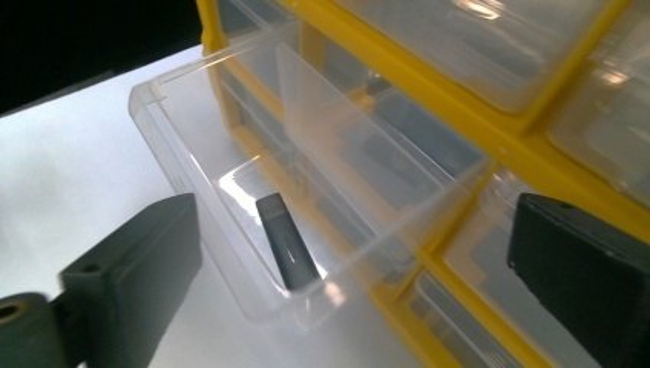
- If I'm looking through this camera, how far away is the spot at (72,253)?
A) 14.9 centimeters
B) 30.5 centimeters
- B
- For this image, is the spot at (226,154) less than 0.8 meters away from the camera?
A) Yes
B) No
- A
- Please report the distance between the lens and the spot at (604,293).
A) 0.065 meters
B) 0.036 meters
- A
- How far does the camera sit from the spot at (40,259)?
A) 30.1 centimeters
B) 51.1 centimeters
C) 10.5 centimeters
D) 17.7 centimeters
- A
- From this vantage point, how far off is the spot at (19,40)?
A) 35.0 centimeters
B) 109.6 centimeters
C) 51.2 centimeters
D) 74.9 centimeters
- B
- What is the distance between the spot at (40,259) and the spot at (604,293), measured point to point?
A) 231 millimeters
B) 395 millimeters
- B
